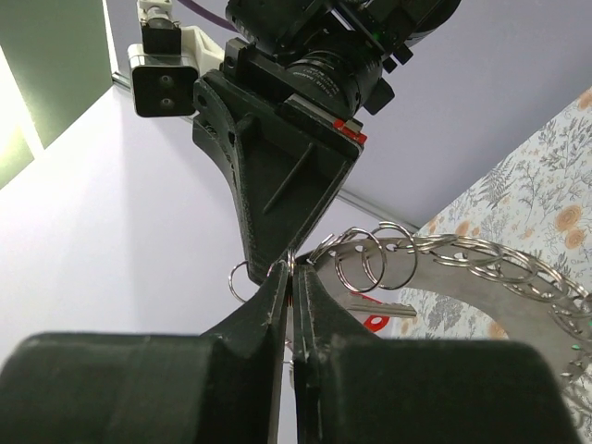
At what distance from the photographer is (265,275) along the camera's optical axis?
0.534ft

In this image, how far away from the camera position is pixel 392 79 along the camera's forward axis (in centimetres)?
73.8

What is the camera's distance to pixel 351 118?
0.194m

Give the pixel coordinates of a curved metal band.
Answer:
[481,270]

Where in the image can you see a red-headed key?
[375, 322]

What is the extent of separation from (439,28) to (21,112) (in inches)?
97.50

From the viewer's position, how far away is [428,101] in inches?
29.37

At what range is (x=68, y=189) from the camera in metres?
0.809

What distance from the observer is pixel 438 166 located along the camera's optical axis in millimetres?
853

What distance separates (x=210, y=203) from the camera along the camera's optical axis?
89.2cm

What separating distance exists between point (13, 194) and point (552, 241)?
39.95 inches

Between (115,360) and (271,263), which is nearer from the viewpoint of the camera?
(115,360)

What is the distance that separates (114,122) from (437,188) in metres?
0.847

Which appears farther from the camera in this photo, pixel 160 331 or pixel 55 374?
pixel 160 331

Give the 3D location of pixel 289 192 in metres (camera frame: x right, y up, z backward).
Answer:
(-0.004, 0.018, -0.187)

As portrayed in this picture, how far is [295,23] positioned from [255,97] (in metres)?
0.082

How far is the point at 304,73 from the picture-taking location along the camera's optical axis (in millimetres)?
215

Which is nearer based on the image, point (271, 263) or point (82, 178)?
point (271, 263)

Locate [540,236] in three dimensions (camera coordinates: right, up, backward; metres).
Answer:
(0.355, -0.014, -0.521)
